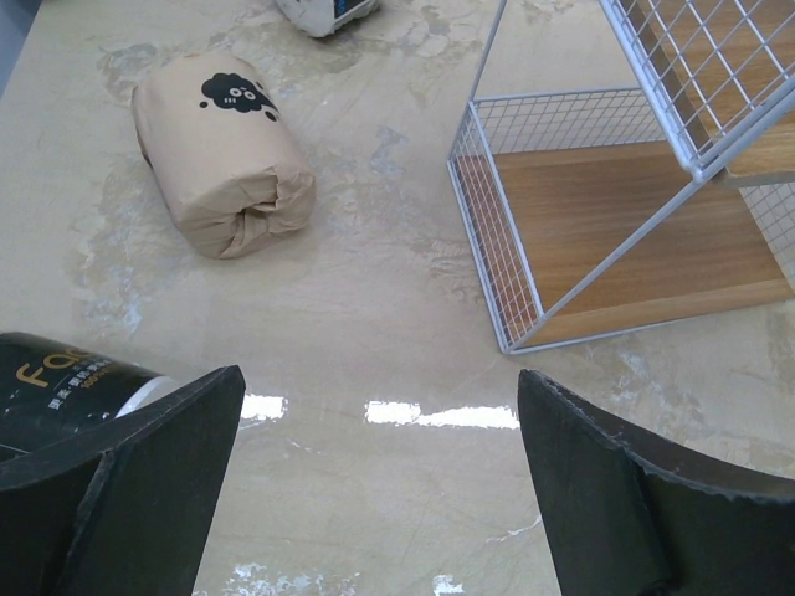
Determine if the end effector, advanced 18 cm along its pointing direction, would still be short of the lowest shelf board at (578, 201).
yes
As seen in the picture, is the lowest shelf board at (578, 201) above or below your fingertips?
The lowest shelf board at (578, 201) appears above the fingertips in the picture.
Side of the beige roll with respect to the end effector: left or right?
For the beige roll, it's left.
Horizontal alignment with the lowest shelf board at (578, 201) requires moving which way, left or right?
Looks like right.
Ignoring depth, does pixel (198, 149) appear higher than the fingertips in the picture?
Yes.
